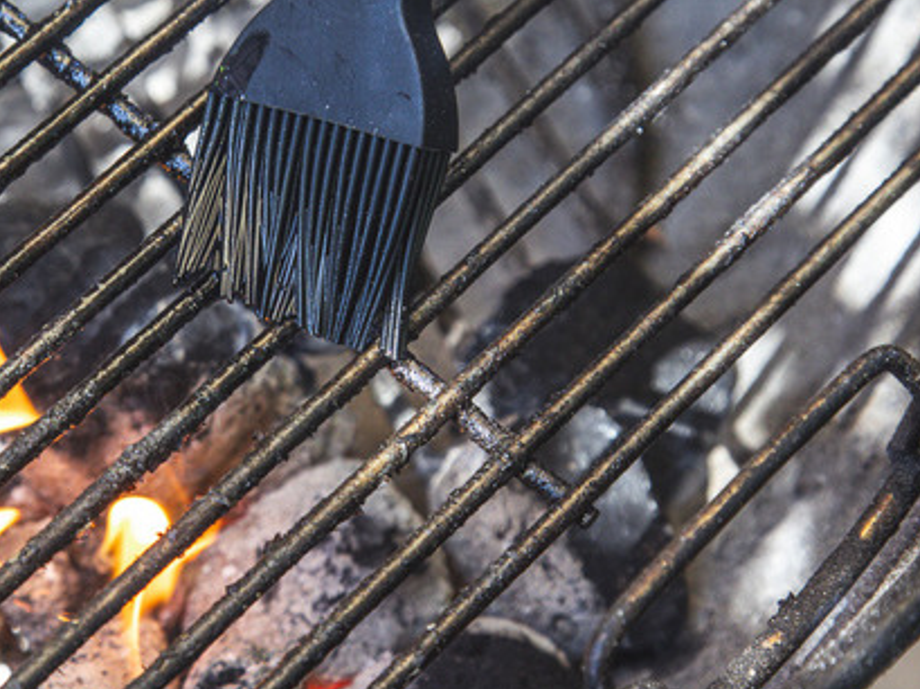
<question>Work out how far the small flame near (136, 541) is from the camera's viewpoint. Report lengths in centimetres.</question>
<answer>About 36.7 centimetres from the camera.</answer>
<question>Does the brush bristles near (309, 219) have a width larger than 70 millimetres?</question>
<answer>No</answer>
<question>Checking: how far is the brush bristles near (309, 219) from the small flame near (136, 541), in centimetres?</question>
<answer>~10.5 centimetres</answer>
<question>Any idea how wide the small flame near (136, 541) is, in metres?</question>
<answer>Somewhere near 0.024 metres.</answer>
